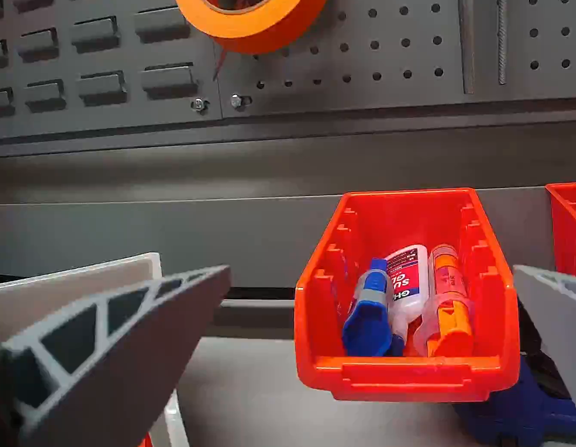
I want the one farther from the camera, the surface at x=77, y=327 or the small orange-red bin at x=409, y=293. The small orange-red bin at x=409, y=293.
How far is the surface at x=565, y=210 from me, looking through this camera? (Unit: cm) About 24.9 cm.
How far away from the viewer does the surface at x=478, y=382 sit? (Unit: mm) About 186 mm.
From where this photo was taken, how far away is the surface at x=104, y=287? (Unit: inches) About 13.9 in.
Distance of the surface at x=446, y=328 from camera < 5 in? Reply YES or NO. NO.
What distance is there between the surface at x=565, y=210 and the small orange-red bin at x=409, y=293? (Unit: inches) About 4.7 in.
